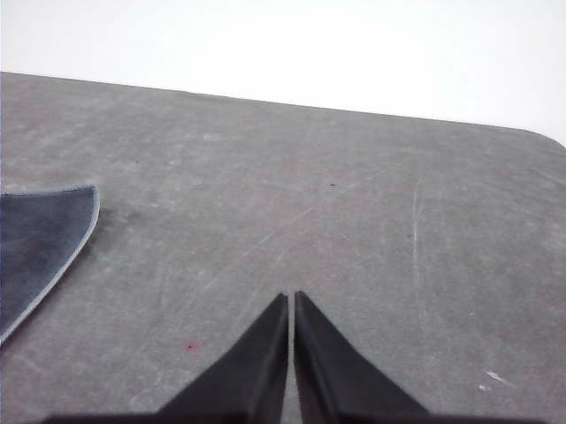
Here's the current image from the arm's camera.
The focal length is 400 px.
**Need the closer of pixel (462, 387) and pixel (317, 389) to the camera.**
Pixel (317, 389).

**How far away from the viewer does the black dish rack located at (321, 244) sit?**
There isn't a black dish rack in this view.

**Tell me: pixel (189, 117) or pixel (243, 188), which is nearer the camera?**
Pixel (243, 188).

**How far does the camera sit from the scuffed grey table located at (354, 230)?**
Roughly 0.382 metres.

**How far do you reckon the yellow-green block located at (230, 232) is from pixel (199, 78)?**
This image doesn't seem to have a yellow-green block in it.

